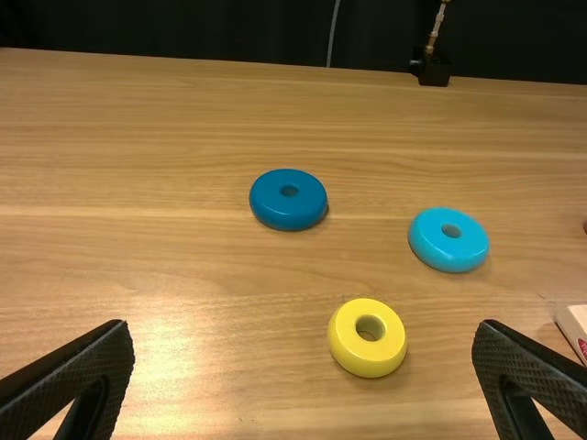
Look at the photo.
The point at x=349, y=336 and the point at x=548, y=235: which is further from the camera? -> The point at x=548, y=235
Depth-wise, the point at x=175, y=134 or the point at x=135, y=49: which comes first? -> The point at x=175, y=134
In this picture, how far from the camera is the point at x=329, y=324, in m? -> 0.221 m
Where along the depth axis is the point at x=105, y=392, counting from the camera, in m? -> 0.070 m
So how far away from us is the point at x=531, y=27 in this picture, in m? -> 0.639 m
